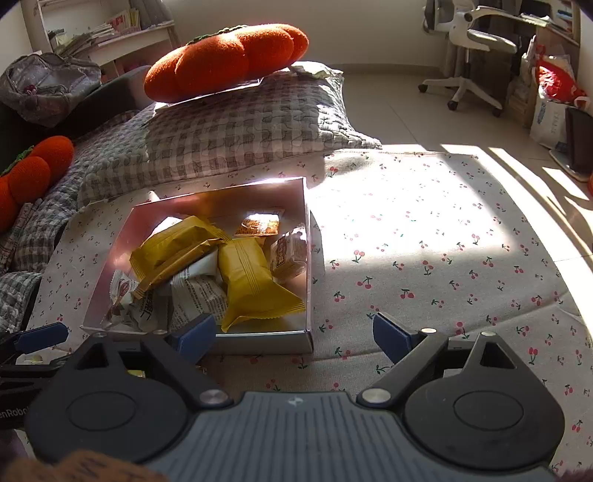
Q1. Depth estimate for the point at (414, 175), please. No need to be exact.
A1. 37cm

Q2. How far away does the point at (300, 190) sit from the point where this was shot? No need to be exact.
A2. 33cm

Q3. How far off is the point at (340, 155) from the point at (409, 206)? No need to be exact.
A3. 13cm

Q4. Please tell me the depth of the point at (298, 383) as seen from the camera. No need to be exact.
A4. 21cm

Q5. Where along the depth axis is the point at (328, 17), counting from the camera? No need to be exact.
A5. 149cm

